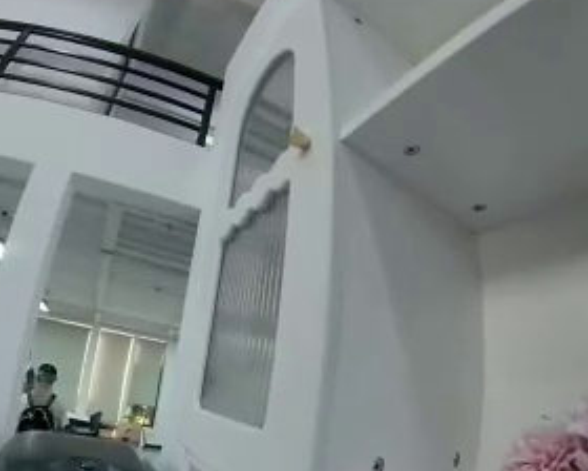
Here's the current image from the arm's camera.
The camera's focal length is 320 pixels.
| farther from lens, the spot at pixel <49, 85> or the spot at pixel <360, 68> | the spot at pixel <49, 85> |
| the spot at pixel <337, 223> z distance from camera | 26 cm |
| depth reading for the spot at pixel <387, 148> | 30 cm |
